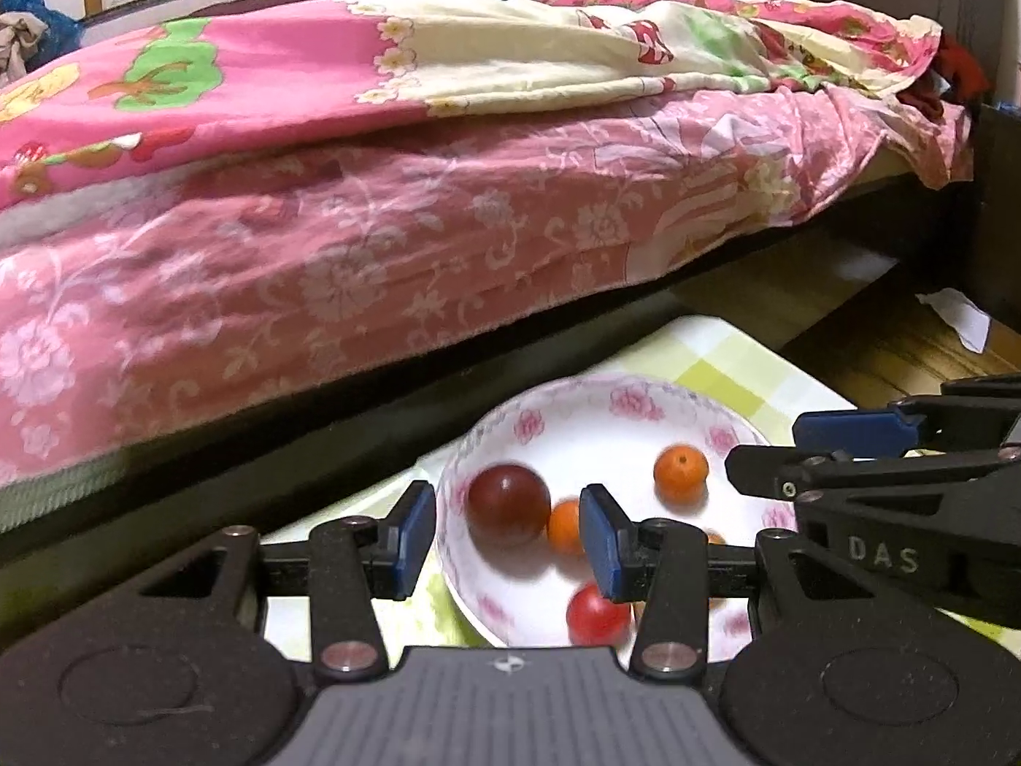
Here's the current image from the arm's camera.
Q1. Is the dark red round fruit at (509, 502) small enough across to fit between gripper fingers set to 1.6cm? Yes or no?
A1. no

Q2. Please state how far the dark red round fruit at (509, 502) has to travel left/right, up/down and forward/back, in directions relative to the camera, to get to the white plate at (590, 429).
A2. right 4.8cm, up 2.6cm, forward 7.0cm

